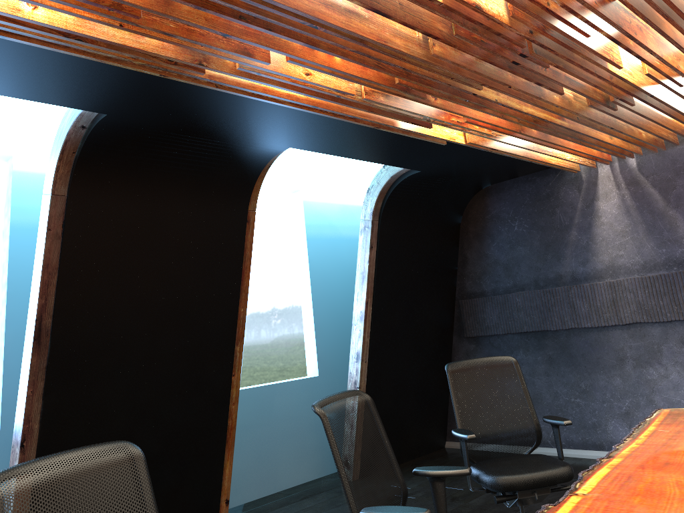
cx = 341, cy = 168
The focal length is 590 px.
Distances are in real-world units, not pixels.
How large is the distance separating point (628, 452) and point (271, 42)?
265 centimetres

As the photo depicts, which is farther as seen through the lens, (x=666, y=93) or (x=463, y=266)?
(x=463, y=266)

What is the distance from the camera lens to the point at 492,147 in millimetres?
5093

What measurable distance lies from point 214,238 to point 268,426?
2.45 meters

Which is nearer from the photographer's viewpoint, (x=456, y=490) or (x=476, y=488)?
(x=476, y=488)

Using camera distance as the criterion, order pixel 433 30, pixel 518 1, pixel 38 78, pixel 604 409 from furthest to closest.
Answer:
pixel 604 409
pixel 38 78
pixel 433 30
pixel 518 1

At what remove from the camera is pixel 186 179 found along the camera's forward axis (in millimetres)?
4718

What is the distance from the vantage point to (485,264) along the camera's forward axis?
7.17 m

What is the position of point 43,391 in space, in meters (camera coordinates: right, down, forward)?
(-2.06, 1.54, 4.05)

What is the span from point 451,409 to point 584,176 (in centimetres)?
330

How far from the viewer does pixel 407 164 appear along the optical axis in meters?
5.78

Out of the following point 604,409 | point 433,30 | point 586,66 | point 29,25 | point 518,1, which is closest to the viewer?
point 29,25

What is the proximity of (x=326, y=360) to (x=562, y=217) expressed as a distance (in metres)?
3.19

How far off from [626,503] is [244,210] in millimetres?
3700

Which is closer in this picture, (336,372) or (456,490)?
(456,490)

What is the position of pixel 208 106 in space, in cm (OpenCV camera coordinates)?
(-88, -41, 386)

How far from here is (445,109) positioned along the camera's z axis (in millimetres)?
4058

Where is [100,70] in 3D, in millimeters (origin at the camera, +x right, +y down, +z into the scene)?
(-1328, -540, 3221)

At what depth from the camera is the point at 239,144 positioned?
15.3 feet

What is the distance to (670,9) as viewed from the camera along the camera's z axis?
312 centimetres

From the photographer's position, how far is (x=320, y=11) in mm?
2713

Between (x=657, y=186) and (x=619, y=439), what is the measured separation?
257 centimetres

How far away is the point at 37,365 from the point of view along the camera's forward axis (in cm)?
402
